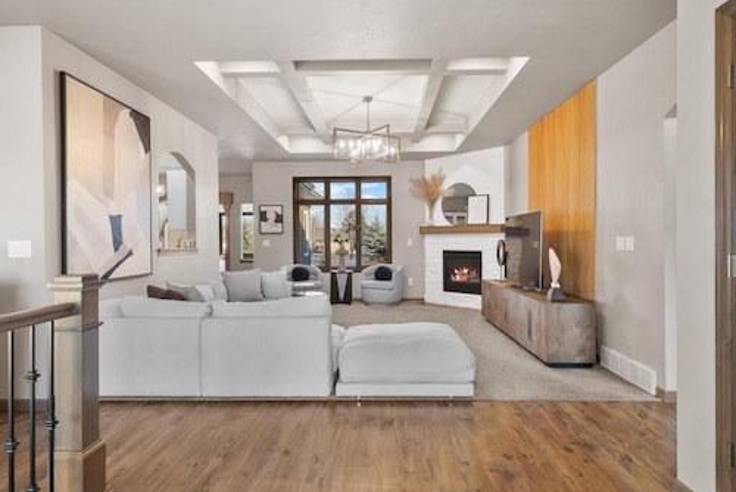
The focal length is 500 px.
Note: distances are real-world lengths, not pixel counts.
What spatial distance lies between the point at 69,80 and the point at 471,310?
6.27m

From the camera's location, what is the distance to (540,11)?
3208mm

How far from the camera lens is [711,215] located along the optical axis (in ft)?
6.78

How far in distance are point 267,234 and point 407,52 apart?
6.10 meters

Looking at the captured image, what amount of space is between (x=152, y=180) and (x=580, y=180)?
4.35 meters

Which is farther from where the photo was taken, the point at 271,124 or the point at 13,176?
the point at 271,124

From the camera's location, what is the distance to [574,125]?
5183 millimetres

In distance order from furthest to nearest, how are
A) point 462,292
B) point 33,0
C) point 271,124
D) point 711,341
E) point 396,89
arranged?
point 462,292, point 271,124, point 396,89, point 33,0, point 711,341

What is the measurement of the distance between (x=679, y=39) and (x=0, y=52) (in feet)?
13.8

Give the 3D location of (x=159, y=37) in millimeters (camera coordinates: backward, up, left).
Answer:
(-3615, 1506, 1504)

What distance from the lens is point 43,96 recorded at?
11.5 feet

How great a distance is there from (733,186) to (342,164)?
7766 millimetres

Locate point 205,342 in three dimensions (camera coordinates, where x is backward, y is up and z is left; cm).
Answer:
(-366, -70, 118)

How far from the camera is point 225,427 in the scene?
125 inches

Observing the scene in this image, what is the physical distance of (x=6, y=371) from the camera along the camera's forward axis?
3566 millimetres

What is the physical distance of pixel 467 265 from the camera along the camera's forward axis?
8.43 m

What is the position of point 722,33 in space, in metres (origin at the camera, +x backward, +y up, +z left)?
(-2.00, 0.86, -1.43)

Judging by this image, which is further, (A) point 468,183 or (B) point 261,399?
(A) point 468,183

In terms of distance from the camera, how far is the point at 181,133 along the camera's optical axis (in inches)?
230

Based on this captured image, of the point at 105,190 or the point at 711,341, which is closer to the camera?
the point at 711,341

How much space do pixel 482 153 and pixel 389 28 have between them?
504 centimetres

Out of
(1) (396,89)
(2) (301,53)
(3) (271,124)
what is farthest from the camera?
(3) (271,124)

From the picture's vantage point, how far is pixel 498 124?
6.37 metres
